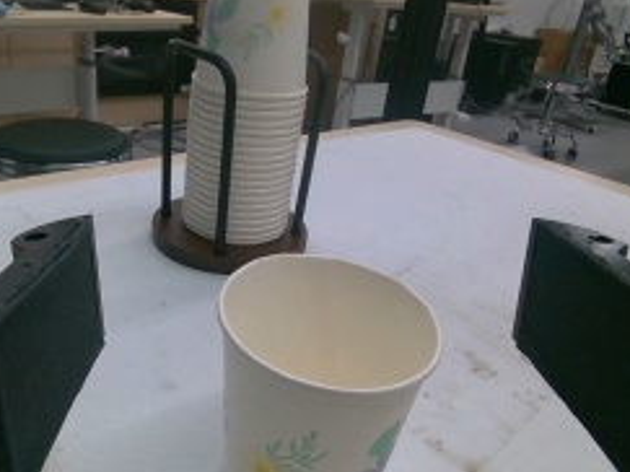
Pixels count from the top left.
[request] distance the point at (x=356, y=6) and the point at (x=556, y=42)
[inches]
[reply] 109.4
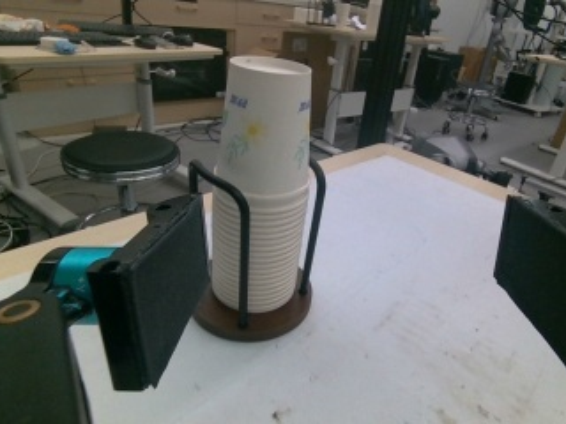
[request] distance the point at (x=218, y=216) and the point at (x=138, y=195)
[inches]
[reply] 62.3
